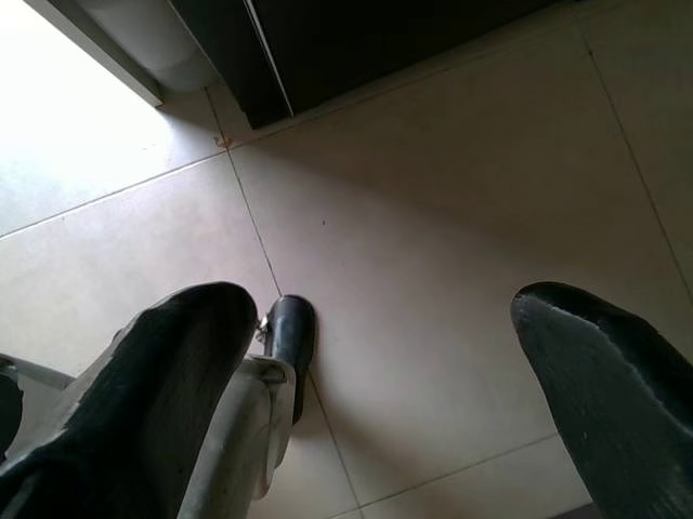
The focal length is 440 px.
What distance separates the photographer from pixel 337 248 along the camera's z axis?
67.6cm

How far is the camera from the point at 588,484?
0.080 meters

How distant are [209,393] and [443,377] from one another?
0.629 meters

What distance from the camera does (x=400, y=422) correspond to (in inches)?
26.27

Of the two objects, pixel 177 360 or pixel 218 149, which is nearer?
pixel 177 360

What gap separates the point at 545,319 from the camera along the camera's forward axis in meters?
0.088

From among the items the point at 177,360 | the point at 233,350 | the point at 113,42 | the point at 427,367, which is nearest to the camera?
the point at 177,360

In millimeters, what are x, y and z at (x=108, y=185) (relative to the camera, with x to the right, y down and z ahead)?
(-372, -114, 684)

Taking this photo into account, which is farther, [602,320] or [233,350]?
[233,350]

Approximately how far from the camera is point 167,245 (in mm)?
681

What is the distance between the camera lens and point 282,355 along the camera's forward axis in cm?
61.9

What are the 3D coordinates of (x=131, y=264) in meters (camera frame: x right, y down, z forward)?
(-0.336, 0.009, 0.683)

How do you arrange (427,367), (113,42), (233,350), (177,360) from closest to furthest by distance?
1. (177,360)
2. (233,350)
3. (113,42)
4. (427,367)

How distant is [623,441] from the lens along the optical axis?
0.224ft

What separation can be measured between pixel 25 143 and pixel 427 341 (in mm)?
700

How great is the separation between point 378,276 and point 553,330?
23.28 inches

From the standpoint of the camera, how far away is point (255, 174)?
0.673 m

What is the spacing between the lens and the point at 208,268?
0.681m

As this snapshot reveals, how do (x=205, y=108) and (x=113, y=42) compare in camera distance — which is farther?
(x=205, y=108)

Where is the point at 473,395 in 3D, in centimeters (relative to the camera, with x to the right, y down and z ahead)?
(19.2, 20.8, 66.7)

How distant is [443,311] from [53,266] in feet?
2.009

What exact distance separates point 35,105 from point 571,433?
85.2 centimetres

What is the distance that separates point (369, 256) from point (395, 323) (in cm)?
11.0
